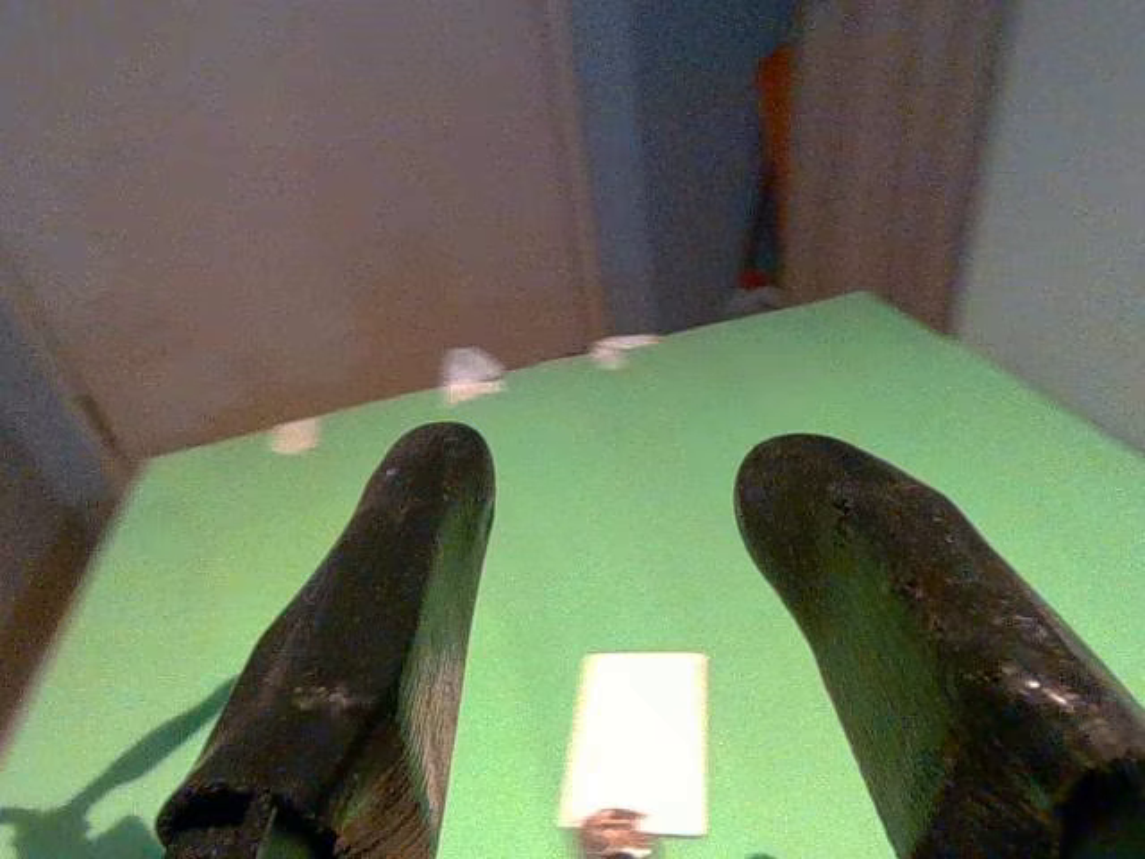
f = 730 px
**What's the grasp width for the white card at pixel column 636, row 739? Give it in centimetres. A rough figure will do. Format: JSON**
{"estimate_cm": 5}

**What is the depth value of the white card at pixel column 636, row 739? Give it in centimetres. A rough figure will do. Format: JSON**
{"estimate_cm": 28}

